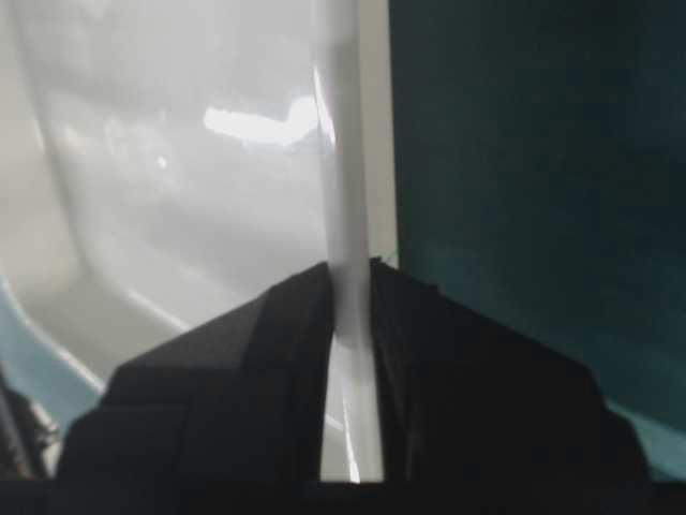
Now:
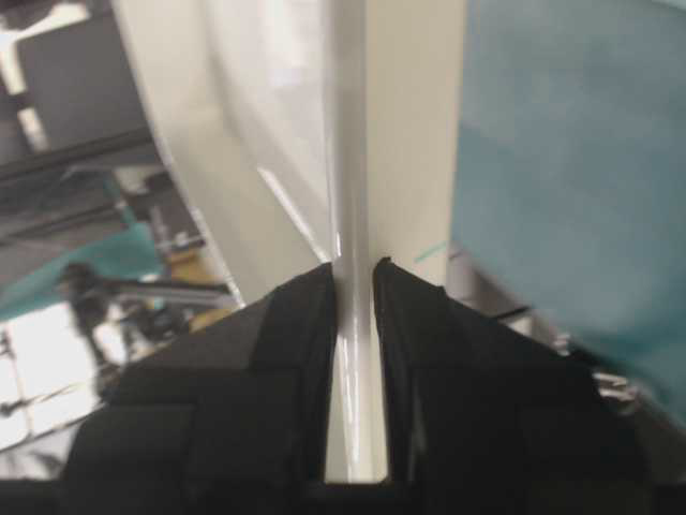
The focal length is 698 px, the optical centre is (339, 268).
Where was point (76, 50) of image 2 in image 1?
out of view
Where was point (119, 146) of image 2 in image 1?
out of view
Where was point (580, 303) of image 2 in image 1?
out of view
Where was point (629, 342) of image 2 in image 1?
out of view
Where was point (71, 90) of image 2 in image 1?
out of view
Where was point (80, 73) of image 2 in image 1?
out of view
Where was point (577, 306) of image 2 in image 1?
out of view
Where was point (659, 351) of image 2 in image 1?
out of view
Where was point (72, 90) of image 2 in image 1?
out of view
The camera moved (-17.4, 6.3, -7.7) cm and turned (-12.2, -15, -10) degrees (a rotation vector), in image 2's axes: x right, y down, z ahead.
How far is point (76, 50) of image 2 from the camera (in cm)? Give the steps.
Same point in image 1: out of view, so can't triangulate
Estimated depth ≈ 210.2 cm
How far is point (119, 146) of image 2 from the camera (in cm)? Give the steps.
Same point in image 1: out of view, so can't triangulate
Estimated depth ≈ 110.4 cm
